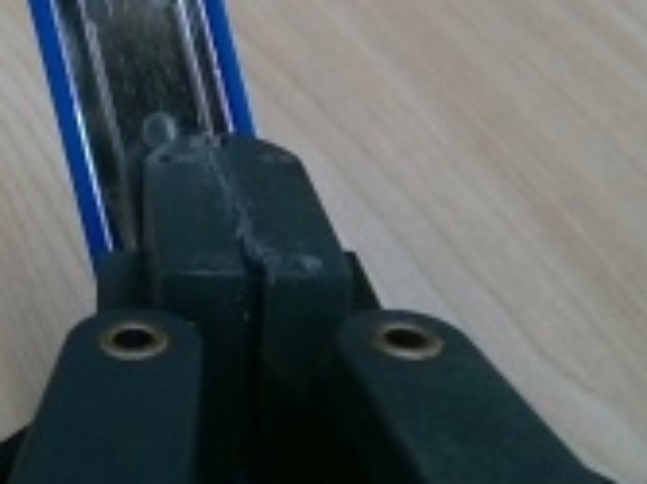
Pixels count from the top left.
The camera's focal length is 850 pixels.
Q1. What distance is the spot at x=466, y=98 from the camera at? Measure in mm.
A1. 222

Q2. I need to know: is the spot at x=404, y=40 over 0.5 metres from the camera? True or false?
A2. false

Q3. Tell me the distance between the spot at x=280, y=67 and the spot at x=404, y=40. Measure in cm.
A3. 3.5

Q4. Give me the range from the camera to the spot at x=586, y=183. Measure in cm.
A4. 20.8

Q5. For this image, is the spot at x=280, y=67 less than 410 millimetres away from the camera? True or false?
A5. true

